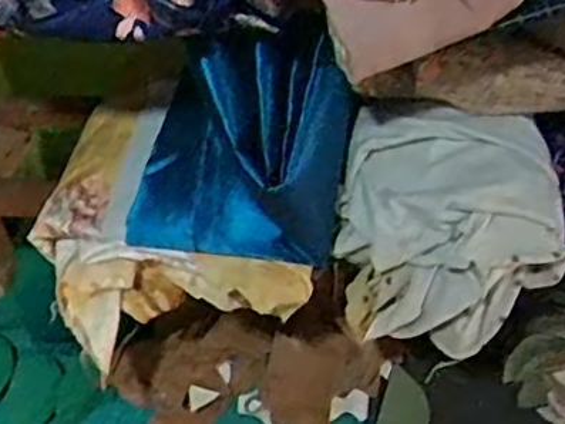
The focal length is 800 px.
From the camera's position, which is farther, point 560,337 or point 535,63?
point 560,337

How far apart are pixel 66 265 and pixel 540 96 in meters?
0.432

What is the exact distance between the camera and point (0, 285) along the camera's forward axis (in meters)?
0.992

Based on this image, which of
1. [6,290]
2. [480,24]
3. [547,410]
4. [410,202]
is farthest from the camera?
[6,290]

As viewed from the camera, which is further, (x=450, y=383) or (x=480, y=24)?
(x=450, y=383)

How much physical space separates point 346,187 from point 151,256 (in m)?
0.178

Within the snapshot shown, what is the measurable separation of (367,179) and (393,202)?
3.1 cm

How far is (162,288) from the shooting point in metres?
0.725

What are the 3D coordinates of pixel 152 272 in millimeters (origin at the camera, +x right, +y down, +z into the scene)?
(-116, 54, 713)

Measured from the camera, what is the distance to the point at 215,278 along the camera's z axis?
683 millimetres

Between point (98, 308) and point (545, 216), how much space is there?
1.282 feet

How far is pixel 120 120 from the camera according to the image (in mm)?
761

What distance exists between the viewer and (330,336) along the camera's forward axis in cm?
90.3

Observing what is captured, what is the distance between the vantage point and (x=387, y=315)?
0.690m

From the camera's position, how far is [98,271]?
27.67 inches

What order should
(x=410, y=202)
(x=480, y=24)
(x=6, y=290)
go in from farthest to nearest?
(x=6, y=290) → (x=410, y=202) → (x=480, y=24)

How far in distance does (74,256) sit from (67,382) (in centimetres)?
27.3

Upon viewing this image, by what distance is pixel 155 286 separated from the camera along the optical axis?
0.723 meters

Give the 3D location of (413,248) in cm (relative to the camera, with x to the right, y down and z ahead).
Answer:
(10.7, 3.0, 65.2)

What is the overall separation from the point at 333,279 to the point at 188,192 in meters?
0.275

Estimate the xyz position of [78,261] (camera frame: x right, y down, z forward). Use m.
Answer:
(-0.180, 0.043, 0.704)

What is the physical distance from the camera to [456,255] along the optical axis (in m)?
0.631
